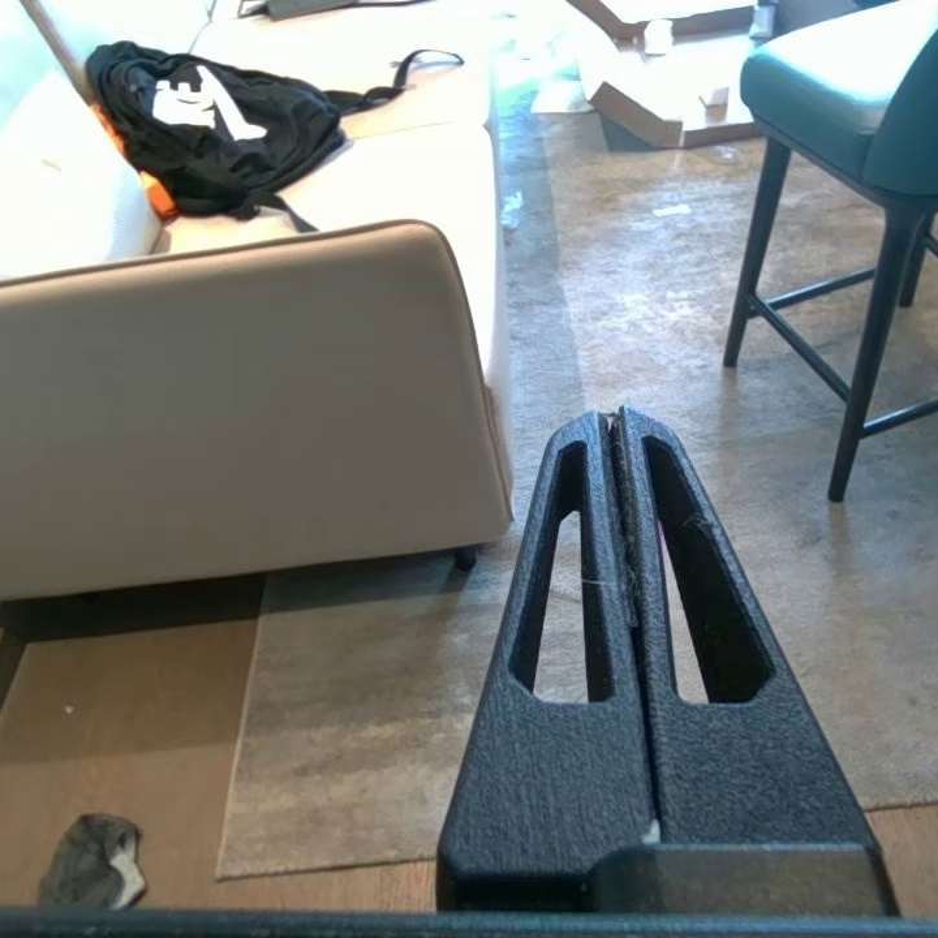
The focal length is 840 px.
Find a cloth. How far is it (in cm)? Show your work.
Pixel: (90, 861)
Edge pixels: (50, 859), (139, 861)
Span in pixels = √((139 - 50)² + (861 - 859)²) = 89 px
Real span ≈ 11.3 cm
Depth = focal length · real span / span in pixels = 840 · 11.3 / 89 = 106.7 cm
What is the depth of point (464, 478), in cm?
111.5
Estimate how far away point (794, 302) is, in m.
1.544
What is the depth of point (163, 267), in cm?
85.0
